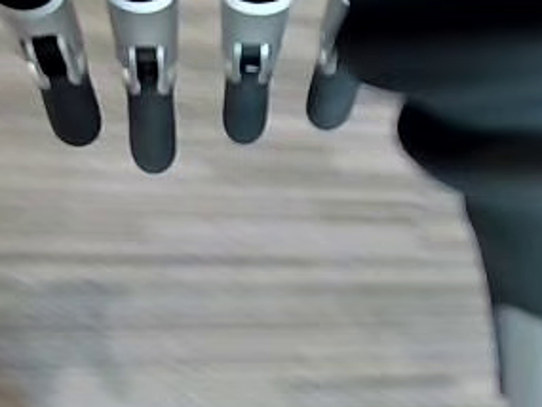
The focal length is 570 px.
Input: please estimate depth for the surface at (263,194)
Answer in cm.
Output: Around 62.8 cm.
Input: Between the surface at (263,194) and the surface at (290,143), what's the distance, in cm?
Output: Straight line: 7.1 cm.
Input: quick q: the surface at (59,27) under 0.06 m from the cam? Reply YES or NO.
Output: NO
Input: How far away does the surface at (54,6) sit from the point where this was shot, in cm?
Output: 12.6 cm from the camera.
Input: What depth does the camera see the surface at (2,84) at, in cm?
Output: Roughly 56.9 cm from the viewpoint.
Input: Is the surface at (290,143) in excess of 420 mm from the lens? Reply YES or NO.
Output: YES
